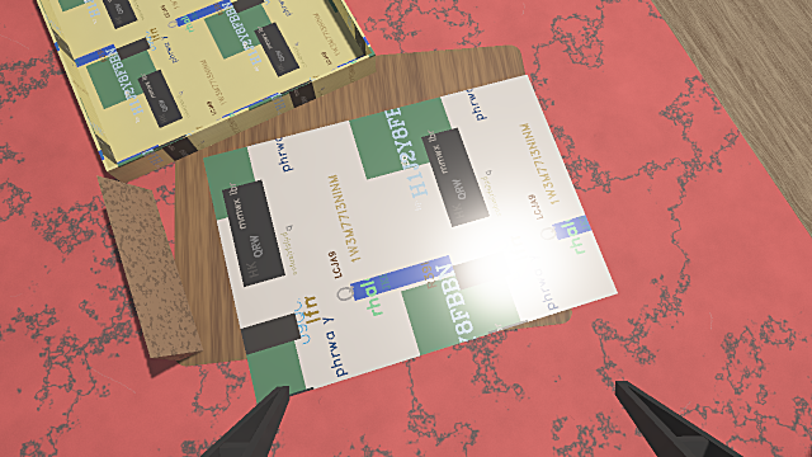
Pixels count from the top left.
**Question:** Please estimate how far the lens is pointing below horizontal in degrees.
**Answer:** around 74°

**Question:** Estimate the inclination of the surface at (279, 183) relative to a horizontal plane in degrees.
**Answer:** around 0°

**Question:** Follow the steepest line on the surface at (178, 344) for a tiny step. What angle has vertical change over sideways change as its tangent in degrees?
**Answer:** around 70°

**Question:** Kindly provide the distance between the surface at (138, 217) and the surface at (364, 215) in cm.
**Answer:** around 17.5 centimetres

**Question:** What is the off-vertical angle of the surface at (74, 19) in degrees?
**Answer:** around 90°

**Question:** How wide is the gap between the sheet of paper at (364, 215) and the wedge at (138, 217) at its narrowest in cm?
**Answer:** around 3.0 centimetres

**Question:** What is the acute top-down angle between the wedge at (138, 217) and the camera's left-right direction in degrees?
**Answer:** around 67°

